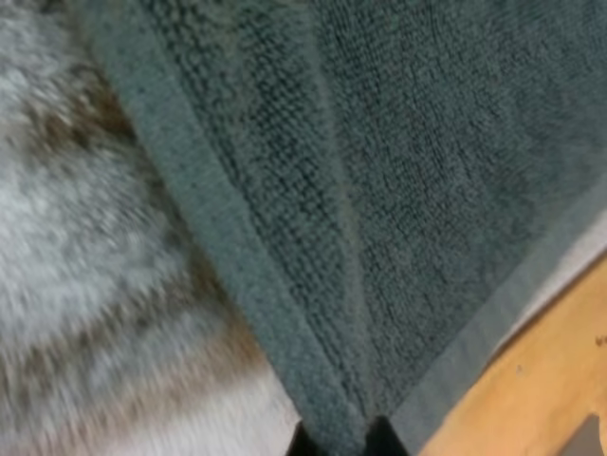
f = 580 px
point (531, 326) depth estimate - 0.25 meters
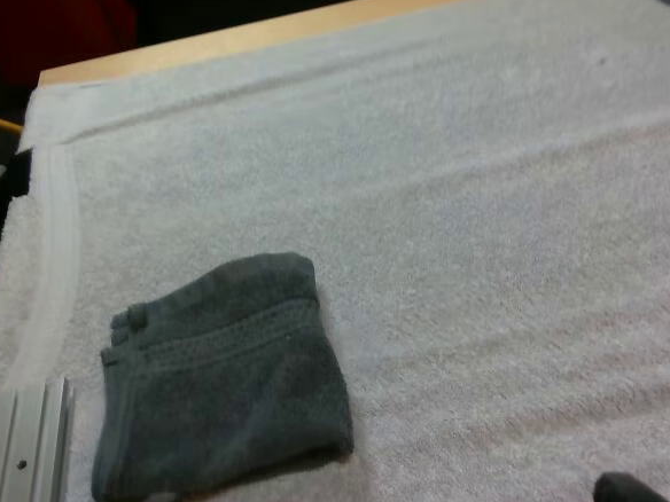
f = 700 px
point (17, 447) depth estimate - 0.43 meters
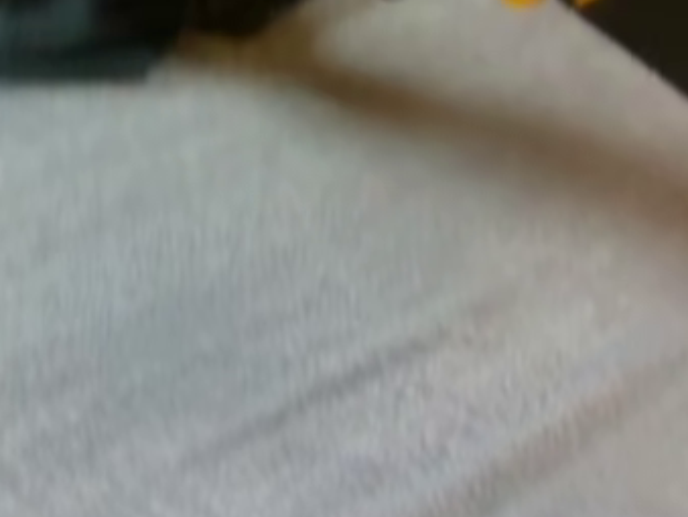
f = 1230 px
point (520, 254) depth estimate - 0.60 meters
